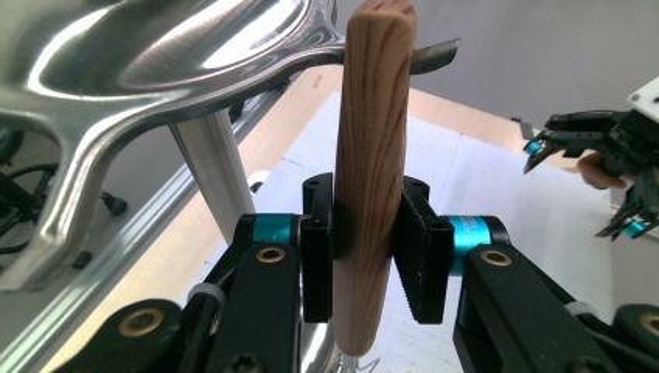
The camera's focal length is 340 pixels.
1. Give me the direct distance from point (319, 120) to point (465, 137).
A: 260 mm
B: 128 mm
A
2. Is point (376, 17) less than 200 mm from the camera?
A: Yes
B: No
A
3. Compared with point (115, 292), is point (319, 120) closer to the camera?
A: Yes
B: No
B
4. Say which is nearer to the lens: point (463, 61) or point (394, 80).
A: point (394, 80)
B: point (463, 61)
A
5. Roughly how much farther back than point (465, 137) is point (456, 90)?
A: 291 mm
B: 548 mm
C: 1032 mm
C
